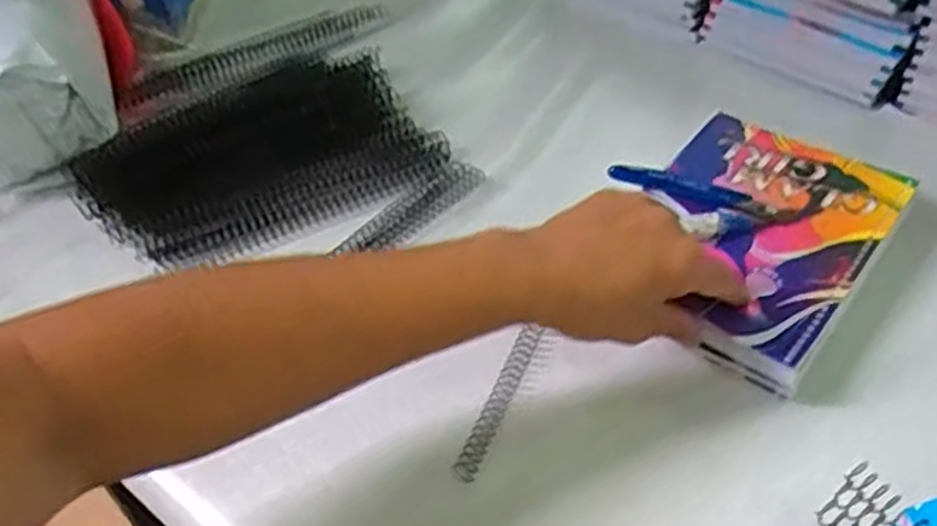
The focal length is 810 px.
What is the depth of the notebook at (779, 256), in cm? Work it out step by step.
Edge pixels: (835, 152), (708, 358)
Real size ≈ 15.1 cm
Size in the image = √((835 - 708)² + (358 - 152)²) = 242 px
Distance from the camera = focal length × real size / size in the image = 810 × 15.1 / 242 = 50.5 cm
